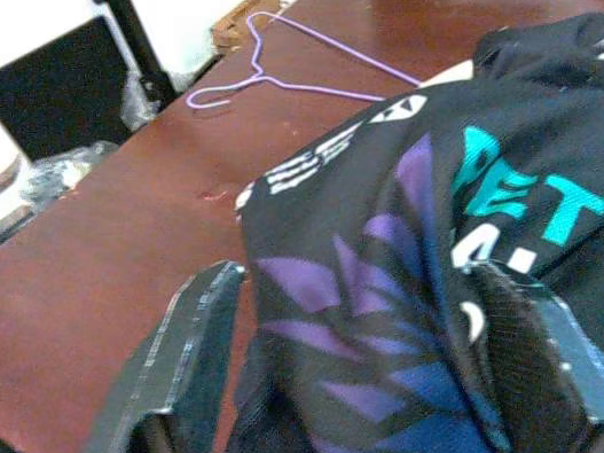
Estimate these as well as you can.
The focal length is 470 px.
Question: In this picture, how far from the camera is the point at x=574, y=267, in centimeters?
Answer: 11.6

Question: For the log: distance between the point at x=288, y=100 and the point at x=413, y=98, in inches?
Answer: 13.5

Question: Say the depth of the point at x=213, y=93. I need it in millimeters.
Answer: 531

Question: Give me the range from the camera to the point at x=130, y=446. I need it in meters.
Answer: 0.065

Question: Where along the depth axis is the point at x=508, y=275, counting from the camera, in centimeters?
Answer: 9.2

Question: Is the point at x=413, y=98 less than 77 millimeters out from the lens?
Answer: no

